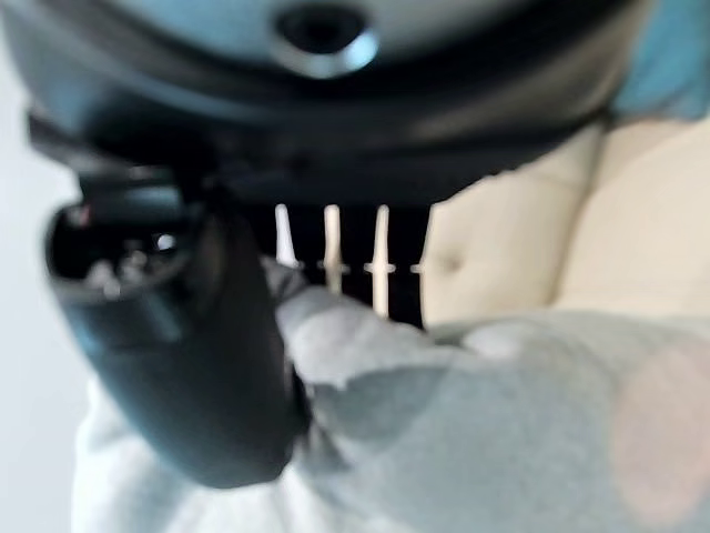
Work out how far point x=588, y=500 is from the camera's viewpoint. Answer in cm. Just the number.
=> 10.0
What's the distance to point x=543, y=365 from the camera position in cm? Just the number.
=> 10.1
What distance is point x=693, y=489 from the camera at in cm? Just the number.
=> 11.4
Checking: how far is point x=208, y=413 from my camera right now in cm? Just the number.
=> 6.9
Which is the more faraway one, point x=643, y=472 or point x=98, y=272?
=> point x=643, y=472
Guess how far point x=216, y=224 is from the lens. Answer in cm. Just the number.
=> 6.0
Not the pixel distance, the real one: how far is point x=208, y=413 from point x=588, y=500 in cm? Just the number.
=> 11.3
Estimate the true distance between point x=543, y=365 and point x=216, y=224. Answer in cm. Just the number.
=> 9.8
